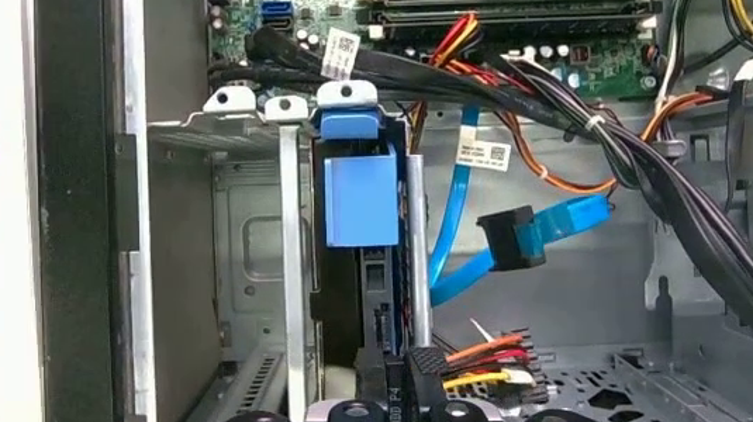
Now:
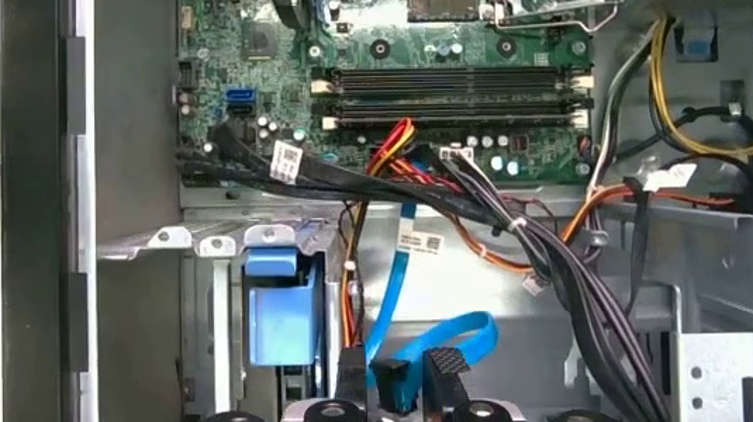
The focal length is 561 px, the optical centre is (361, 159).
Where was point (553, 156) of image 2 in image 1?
[616, 70]
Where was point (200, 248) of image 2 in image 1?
[266, 110]
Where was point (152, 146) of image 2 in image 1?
[187, 52]
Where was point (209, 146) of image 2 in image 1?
[244, 62]
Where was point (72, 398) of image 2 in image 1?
[121, 281]
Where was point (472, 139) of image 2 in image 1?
[529, 49]
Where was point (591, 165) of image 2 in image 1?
[658, 77]
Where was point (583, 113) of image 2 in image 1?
[651, 15]
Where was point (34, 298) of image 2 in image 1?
[76, 160]
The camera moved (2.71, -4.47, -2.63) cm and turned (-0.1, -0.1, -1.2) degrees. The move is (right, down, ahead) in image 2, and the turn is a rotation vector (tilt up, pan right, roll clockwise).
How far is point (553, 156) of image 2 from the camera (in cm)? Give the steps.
Same point in image 1: (616, 70)
Lens distortion: small
With the camera's turn undone = (616, 70) rotated by (0.1, 0.1, 1.2) degrees = (619, 74)
Shift in y = 74 − 156 = -82 px
Pixels from centre = 74 − 159 = -85 px
Depth = (focal length × move down − pixels from centre × move ahead) ÷ shift = (561 × (-4.47) − (-85) × (-2.63)) ÷ (-82) = (-2507.67 − 223.55) ÷ (-82) = -2731.22 ÷ (-82) = 33.3 cm
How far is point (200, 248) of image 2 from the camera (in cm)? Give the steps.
Same point in image 1: (266, 110)
Lens distortion: small
With the camera's turn undone = (266, 110) rotated by (0.1, 0.1, 1.2) degrees = (268, 107)
Shift in y = 107 − 248 = -141 px
Pixels from centre = 107 − 159 = -52 px
Depth = (focal length × move down − pixels from centre × move ahead) ÷ shift = (561 × (-4.47) − (-52) × (-2.63)) ÷ (-141) = (-2507.67 − 136.76) ÷ (-141) = -2644.43 ÷ (-141) = 18.8 cm
